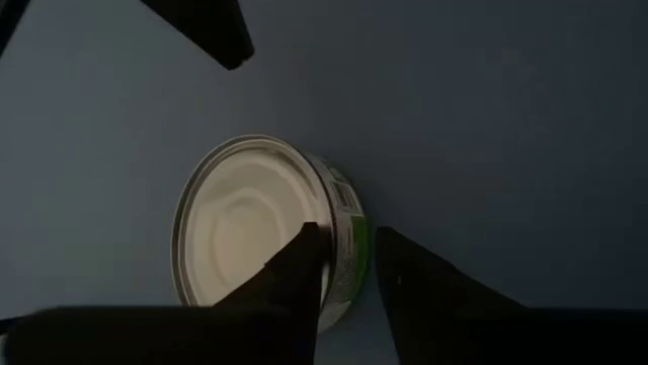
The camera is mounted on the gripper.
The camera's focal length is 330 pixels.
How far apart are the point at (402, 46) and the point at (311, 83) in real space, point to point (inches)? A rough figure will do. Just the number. 2
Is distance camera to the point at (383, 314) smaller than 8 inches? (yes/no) yes
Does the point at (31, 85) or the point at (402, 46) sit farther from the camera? point at (31, 85)
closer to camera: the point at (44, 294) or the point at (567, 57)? point at (567, 57)
